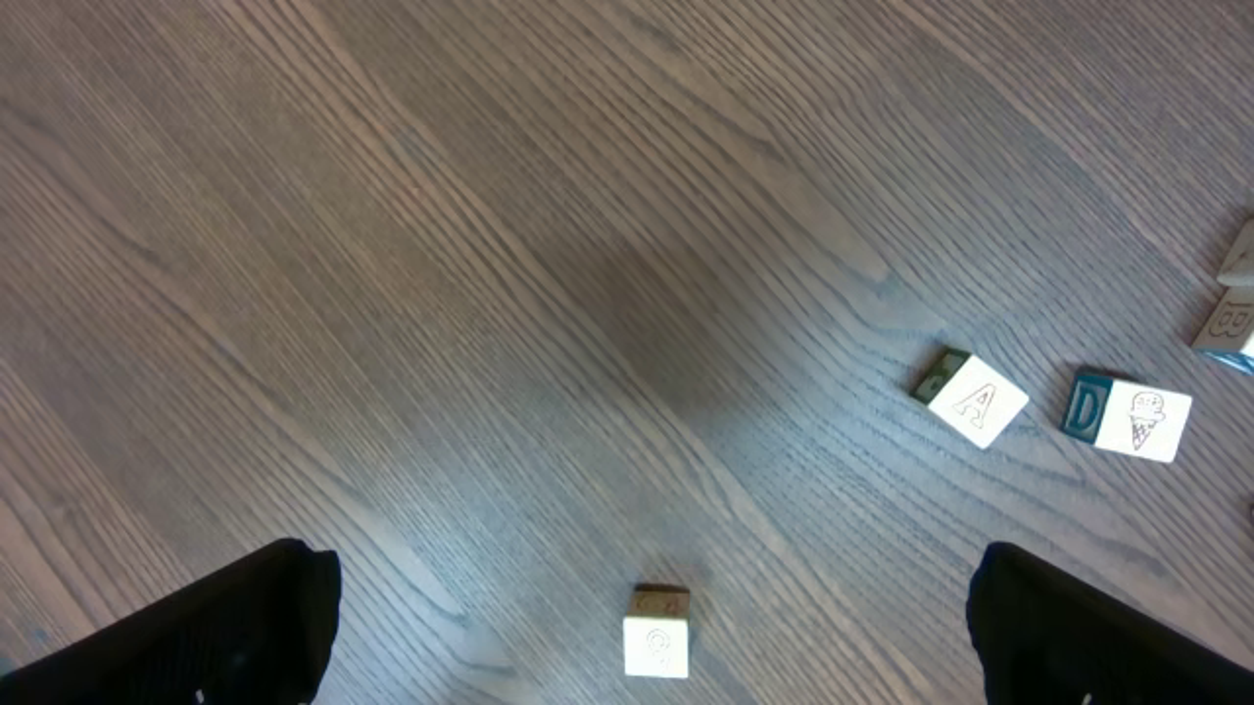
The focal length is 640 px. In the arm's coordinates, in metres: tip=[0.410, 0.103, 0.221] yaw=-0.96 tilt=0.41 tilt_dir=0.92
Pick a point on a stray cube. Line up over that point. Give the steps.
Stray cube: at (968, 394)
Spot straight below the gripper: (685, 392)
Error right in the image: about 0.122 m
Error up in the image: about 0.007 m
Image right, in the arm's axes = (cos(yaw), sin(yaw)) = (cos(-0.96), sin(-0.96)) = (0.574, -0.819)
Image up, in the arm's axes = (-sin(yaw), cos(yaw)) = (0.819, 0.574)
Move = error right * image right + error up * image up = 0.122 * (0.574, -0.819) + 0.007 * (0.819, 0.574) = (0.076, -0.096) m
Goal = tip + move = (0.410, 0.103) + (0.076, -0.096) = (0.486, 0.007) m
Length of the move = sqrt(0.076^2 + (-0.096)^2) = 0.122 m
Lined up to begin with (within 0.02 m)? 0.122 >= 0.02, so no
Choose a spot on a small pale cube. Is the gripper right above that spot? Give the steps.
Small pale cube: at (655, 623)
Spot straight below the gripper: (685, 392)
Error right in the image: about -0.011 m
Error up in the image: about -0.108 m
Image right, in the arm's axes = (cos(yaw), sin(yaw)) = (cos(-0.96), sin(-0.96)) = (0.574, -0.819)
Image up, in the arm's axes = (-sin(yaw), cos(yaw)) = (0.819, 0.574)
Move = error right * image right + error up * image up = -0.011 * (0.574, -0.819) + (-0.108) * (0.819, 0.574) = (-0.095, -0.053) m
Goal = tip + move = (0.410, 0.103) + (-0.095, -0.053) = (0.315, 0.050) m
Length of the move = sqrt((-0.095)^2 + (-0.053)^2) = 0.109 m
Lined up (within 0.02 m)? 0.109 >= 0.02, so no
